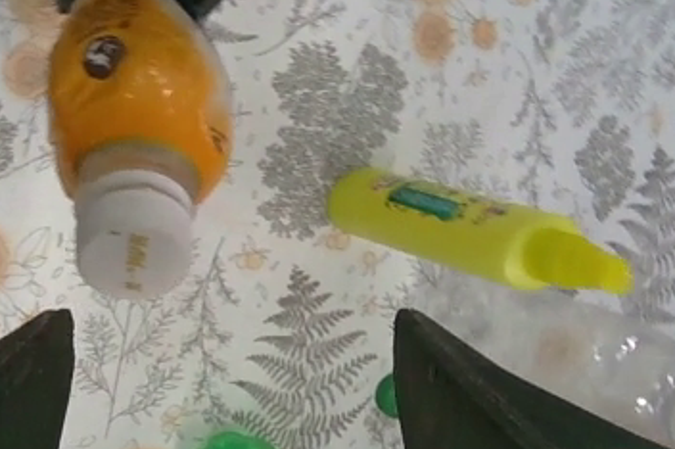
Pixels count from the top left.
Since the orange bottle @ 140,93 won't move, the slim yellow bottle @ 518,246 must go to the left in the image to meet it.
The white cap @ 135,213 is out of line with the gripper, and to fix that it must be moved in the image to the right.
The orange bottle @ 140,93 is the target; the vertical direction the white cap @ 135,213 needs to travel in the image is up.
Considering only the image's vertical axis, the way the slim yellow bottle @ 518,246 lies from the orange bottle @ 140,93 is down.
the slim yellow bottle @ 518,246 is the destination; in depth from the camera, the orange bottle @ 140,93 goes farther
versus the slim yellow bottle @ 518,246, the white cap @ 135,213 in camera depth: closer
